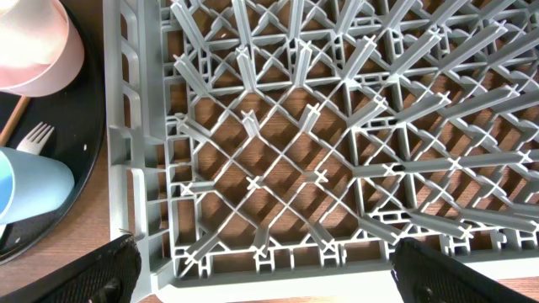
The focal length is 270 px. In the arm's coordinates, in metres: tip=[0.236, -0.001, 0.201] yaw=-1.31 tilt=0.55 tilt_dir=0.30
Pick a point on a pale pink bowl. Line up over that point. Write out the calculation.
Pale pink bowl: at (36, 81)
Going straight down, the gripper lands at: (272, 206)
Offset right in the image ≈ -0.233 m
Offset up in the image ≈ 0.123 m
Image right, in the arm's axes = (cos(yaw), sin(yaw)) = (cos(-1.31), sin(-1.31)) = (0.258, -0.966)
Image up, in the arm's axes = (-sin(yaw), cos(yaw)) = (0.966, 0.258)
Move = offset right × image right + offset up × image up = -0.233 × (0.258, -0.966) + 0.123 × (0.966, 0.258) = (0.059, 0.257) m
Target = tip + move = (0.236, -0.001) + (0.059, 0.257) = (0.295, 0.256) m
Length of the move = √(0.059² + 0.257²) = 0.264 m
Lined up to begin with (within 0.02 m)? 0.264 ≥ 0.02, so no
